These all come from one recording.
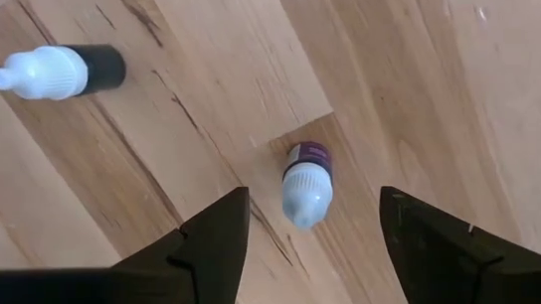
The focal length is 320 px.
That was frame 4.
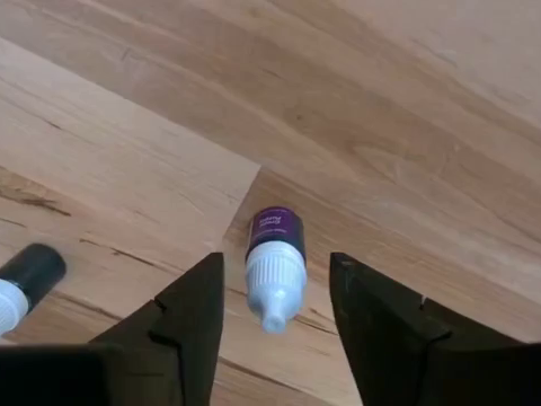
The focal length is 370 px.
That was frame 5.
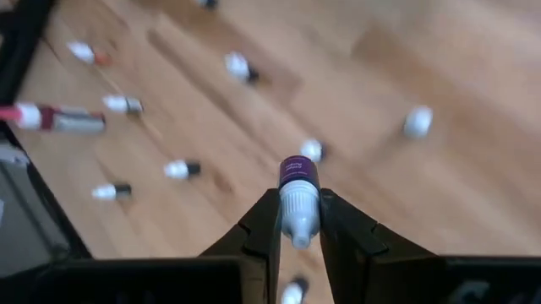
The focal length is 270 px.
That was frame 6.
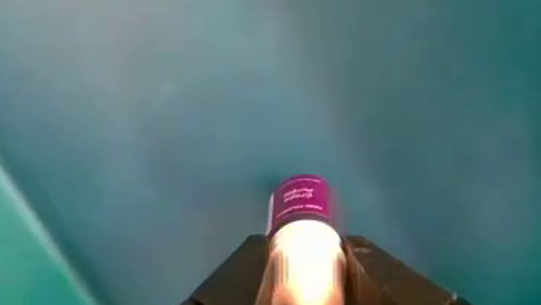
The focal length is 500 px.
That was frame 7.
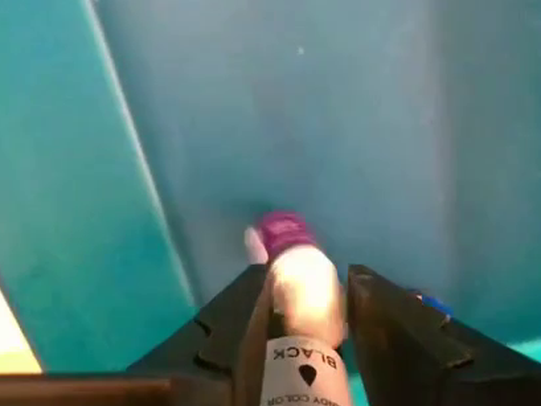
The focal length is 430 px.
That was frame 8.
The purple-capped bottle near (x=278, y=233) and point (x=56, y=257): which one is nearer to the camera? Point (x=56, y=257)
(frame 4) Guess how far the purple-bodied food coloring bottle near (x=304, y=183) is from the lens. 4.2in
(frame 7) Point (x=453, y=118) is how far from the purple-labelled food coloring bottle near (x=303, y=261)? 2.5in
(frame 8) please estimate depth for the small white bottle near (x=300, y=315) 4.0in
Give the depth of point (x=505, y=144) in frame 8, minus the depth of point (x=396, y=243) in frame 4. 1.5in
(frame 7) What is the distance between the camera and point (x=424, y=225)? 5.5in
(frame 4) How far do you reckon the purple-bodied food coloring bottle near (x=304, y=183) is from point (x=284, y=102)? 1.6in
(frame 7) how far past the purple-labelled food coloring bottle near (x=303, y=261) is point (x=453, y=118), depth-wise 1.4in
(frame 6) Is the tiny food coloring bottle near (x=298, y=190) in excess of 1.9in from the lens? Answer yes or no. Yes
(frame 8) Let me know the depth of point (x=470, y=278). 5.7in
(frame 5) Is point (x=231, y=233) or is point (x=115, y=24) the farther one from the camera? Point (x=231, y=233)
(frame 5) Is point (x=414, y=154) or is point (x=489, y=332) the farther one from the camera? Point (x=414, y=154)
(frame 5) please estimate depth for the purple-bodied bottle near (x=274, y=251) 4.1in
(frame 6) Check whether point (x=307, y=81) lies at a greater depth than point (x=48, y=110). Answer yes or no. No
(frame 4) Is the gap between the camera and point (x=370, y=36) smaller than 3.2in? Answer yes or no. No
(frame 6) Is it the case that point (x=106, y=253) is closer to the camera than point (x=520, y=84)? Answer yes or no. No
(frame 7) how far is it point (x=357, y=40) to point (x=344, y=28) 0.2in
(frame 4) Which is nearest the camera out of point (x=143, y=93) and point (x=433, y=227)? Point (x=433, y=227)
